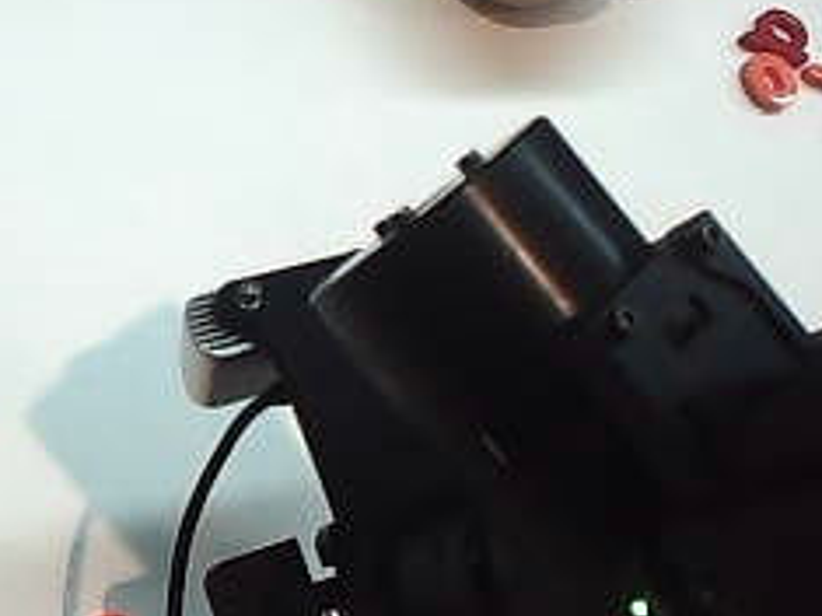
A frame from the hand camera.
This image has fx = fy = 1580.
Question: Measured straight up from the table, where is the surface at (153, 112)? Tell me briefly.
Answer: Its height is 0.0 centimeters.

